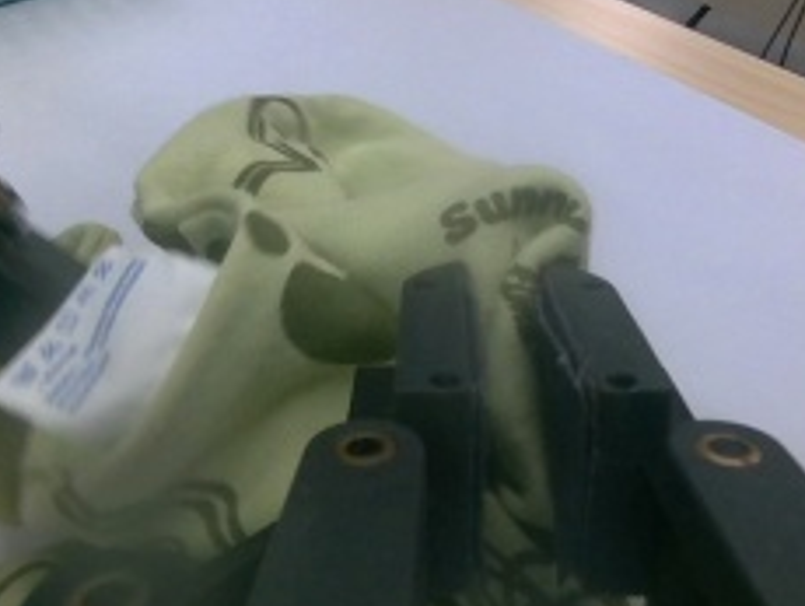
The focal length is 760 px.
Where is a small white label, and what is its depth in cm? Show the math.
Location: (78, 383)
Edges: (43, 425), (185, 260)
Size in pixels = sqrt((185 - 43)**2 + (425 - 260)**2) = 218 px
Physical size ~ 3.0 cm
Distance from the camera = focal length * physical size / size in pixels = 760 * 3.0 / 218 = 10.5 cm
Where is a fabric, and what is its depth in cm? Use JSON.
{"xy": [299, 187], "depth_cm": 12.5}
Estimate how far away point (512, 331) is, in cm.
10.1
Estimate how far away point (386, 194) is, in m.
0.118
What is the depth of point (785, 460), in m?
0.068
